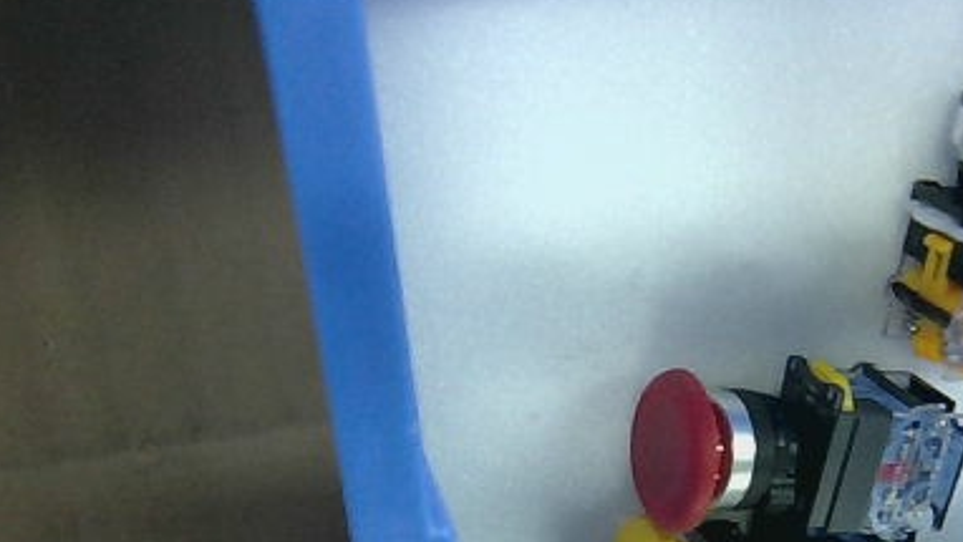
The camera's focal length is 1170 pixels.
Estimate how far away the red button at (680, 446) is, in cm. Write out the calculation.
Physical span ~ 3.8 cm
Endpoints: (680, 369), (680, 530)
Span in the image = 530 - 369 = 161 px
Distance = focal length * physical span / span in the image = 1170 * 3.8 / 161 = 27.6 cm
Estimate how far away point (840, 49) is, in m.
0.266
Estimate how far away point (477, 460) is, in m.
0.289
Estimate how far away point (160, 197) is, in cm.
26.7
